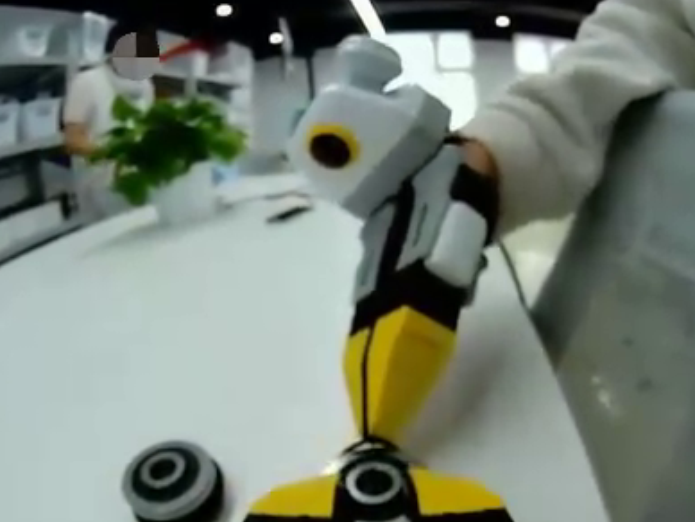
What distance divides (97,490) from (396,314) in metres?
0.164

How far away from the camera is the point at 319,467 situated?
0.147 m

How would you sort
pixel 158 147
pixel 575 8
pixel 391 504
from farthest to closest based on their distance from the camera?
pixel 575 8 > pixel 158 147 > pixel 391 504

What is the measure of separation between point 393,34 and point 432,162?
17.757 feet

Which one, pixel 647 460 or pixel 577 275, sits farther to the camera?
pixel 577 275

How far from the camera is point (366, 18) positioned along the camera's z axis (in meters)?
4.008

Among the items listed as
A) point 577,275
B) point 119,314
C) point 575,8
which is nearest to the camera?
point 577,275

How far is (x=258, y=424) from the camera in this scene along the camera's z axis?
6.97 inches

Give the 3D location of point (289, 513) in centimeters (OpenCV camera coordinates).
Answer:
(-1.5, 6.0, 7.6)

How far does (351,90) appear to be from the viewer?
0.177 m

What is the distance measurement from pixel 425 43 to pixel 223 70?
2675 millimetres

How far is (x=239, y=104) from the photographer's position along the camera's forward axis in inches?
165.95

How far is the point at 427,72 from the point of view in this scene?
15.238 feet

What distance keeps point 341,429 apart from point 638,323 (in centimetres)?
18.2

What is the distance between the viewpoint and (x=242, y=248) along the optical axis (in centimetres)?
51.6

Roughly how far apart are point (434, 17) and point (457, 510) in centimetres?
564.8

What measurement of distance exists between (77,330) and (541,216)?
0.413 metres

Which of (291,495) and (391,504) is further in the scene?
(391,504)

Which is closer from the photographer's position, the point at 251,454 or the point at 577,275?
the point at 251,454

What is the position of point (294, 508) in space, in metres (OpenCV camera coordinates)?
(-0.014, 0.061, 0.079)

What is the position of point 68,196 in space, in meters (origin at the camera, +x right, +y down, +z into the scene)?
(-2.113, -0.547, 2.307)

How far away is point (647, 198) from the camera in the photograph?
192mm

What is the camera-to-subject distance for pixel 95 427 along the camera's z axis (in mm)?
172
